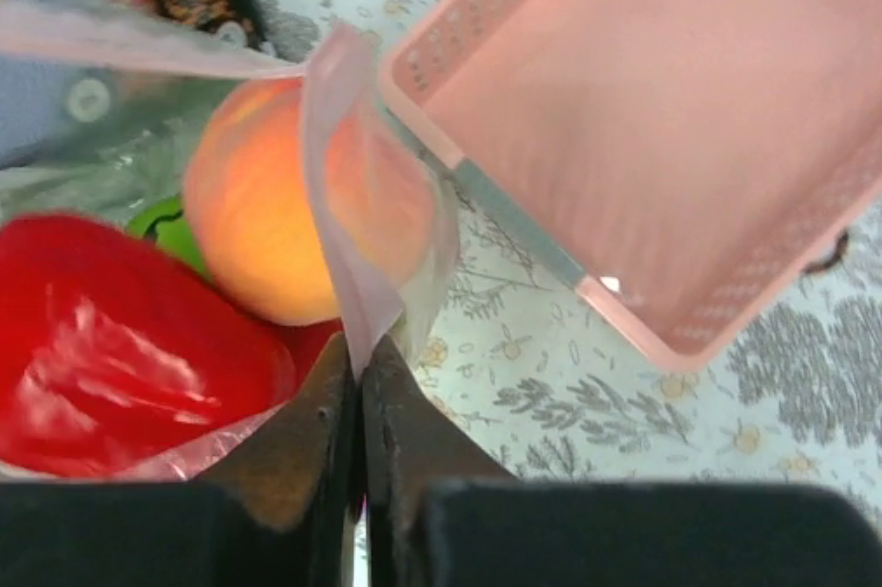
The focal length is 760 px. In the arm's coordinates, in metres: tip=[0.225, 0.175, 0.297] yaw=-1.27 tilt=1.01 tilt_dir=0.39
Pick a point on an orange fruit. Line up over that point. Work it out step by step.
Orange fruit: at (278, 204)
Where the gripper would land: (445, 352)
Error right in the picture ≈ -0.030 m
Error up in the picture ≈ 0.039 m
Picture right, in the arm's axes = (cos(yaw), sin(yaw)) = (cos(-1.27), sin(-1.27)) = (0.296, -0.955)
Picture up, in the arm's axes = (-sin(yaw), cos(yaw)) = (0.955, 0.296)
Move = error right × picture right + error up × picture up = -0.030 × (0.296, -0.955) + 0.039 × (0.955, 0.296) = (0.028, 0.040) m
Goal = tip + move = (0.225, 0.175) + (0.028, 0.040) = (0.253, 0.215) m
Length of the move = √(0.028² + 0.040²) = 0.049 m
Lined up already (within 0.02 m)? 0.049 ≥ 0.02, so no
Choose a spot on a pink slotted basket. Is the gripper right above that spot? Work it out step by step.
Pink slotted basket: at (736, 91)
Where the gripper would land: (445, 352)
Error right in the picture ≈ 0.168 m
Error up in the picture ≈ 0.146 m
Picture right, in the arm's axes = (cos(yaw), sin(yaw)) = (cos(-1.27), sin(-1.27)) = (0.296, -0.955)
Picture up, in the arm's axes = (-sin(yaw), cos(yaw)) = (0.955, 0.296)
Move = error right × picture right + error up × picture up = 0.168 × (0.296, -0.955) + 0.146 × (0.955, 0.296) = (0.189, -0.117) m
Goal = tip + move = (0.225, 0.175) + (0.189, -0.117) = (0.414, 0.058) m
Length of the move = √(0.189² + (-0.117)²) = 0.222 m
Lined up (within 0.02 m)? 0.222 ≥ 0.02, so no
